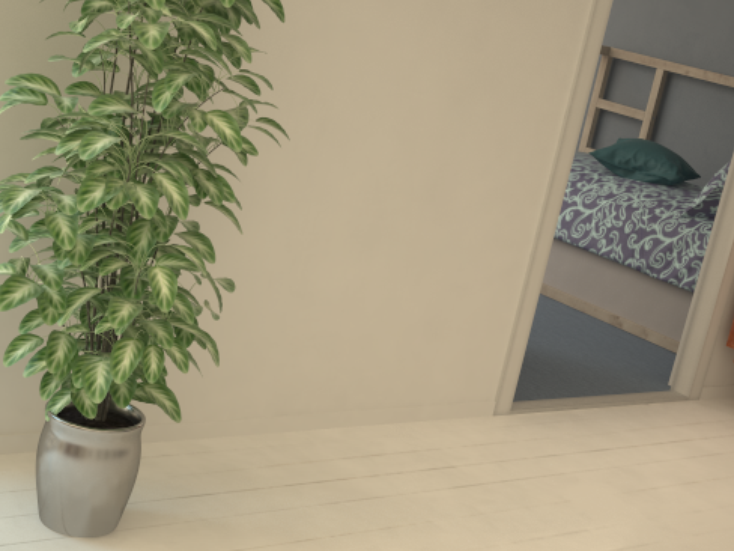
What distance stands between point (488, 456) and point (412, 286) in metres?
0.47

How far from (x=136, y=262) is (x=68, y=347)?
19 centimetres

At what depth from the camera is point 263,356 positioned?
10.2ft

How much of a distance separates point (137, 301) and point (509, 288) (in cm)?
142

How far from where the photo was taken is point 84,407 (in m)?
2.36

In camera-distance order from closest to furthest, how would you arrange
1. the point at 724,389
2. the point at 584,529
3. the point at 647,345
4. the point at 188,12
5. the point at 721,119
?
the point at 188,12 < the point at 584,529 < the point at 724,389 < the point at 647,345 < the point at 721,119

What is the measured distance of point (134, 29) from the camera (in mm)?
2084

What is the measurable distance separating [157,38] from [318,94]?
915 mm

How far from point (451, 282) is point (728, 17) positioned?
9.60 feet

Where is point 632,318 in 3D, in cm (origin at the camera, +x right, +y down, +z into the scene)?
(100, 16, 500)

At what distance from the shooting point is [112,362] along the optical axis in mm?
2225

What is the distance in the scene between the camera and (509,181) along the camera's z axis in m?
3.43

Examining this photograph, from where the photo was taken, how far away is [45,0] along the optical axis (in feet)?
8.26

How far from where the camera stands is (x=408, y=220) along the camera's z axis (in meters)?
3.26

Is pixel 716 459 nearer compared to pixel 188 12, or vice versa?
pixel 188 12

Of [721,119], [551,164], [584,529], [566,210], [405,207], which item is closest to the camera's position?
[584,529]

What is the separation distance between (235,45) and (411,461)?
51.1 inches

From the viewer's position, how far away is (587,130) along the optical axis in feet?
20.6

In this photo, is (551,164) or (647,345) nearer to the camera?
(551,164)

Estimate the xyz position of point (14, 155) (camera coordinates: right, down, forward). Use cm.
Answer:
(-67, -23, 257)

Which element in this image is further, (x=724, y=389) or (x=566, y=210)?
(x=566, y=210)

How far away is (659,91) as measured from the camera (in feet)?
19.6

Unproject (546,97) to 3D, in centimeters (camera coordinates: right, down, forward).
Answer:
(46, -45, 342)
